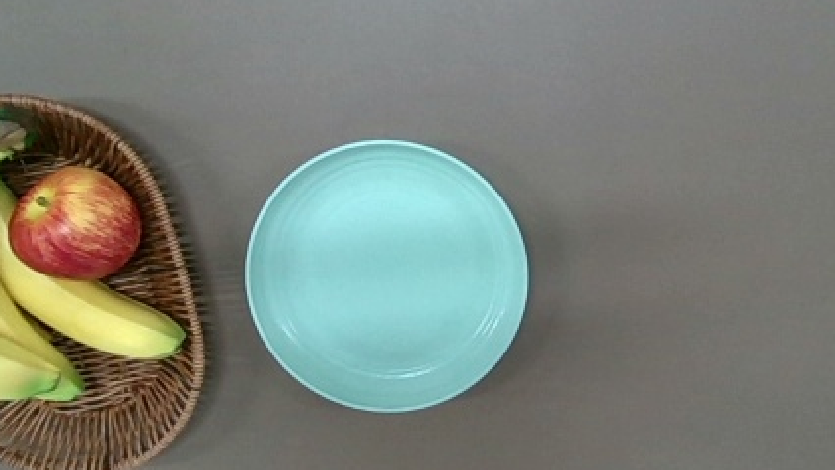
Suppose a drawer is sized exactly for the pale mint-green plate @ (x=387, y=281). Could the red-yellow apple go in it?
yes
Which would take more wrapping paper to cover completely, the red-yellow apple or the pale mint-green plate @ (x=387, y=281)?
the pale mint-green plate
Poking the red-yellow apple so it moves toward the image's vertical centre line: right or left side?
left
